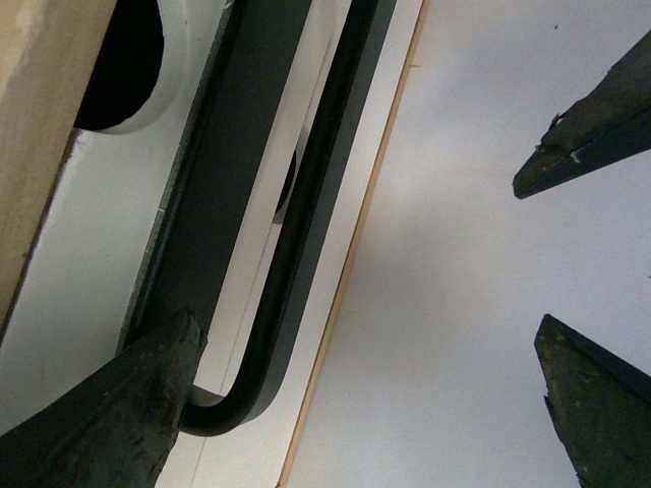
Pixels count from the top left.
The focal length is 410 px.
how far left-right is the black handle @ (306,225) relative to the hand
I need it in mm. 15 millimeters to the left.
To point my fingers straight at the black handle @ (306,225), up or down in my image? Up.
